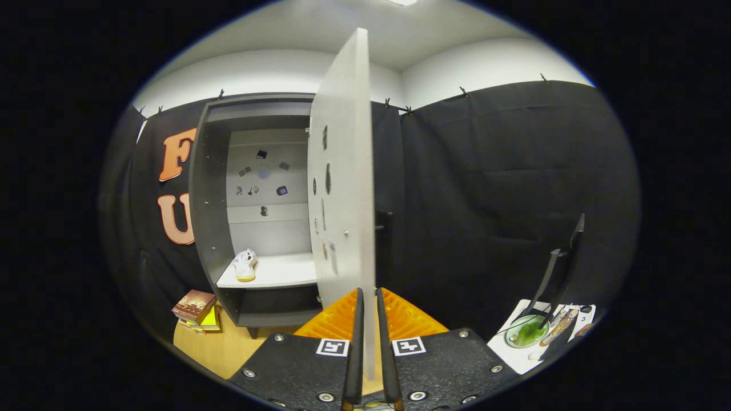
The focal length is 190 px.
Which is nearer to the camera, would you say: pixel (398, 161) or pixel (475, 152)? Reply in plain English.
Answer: Pixel (475, 152) is nearer the lens.
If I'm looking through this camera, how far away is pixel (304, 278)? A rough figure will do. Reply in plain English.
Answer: Its depth is about 51 centimeters.
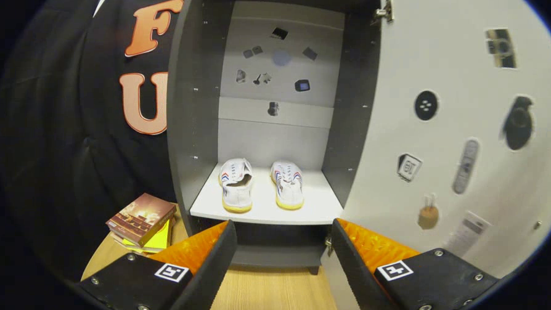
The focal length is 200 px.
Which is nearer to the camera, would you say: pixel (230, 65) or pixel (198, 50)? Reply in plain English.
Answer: Pixel (198, 50) is nearer the lens.
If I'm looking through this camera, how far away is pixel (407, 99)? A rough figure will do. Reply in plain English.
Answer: Its depth is about 22 centimeters.
